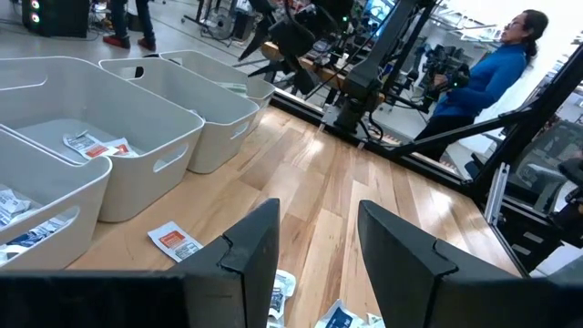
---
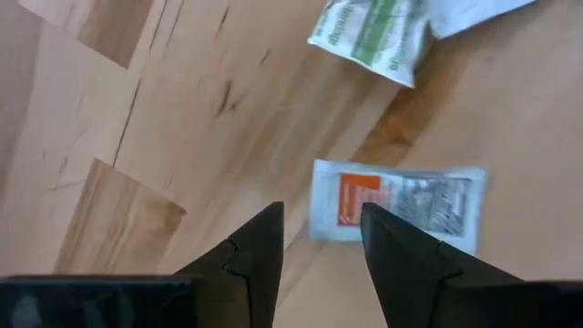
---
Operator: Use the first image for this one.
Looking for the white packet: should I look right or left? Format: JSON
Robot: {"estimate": "left"}
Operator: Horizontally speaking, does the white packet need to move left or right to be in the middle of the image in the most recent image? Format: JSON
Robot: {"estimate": "left"}
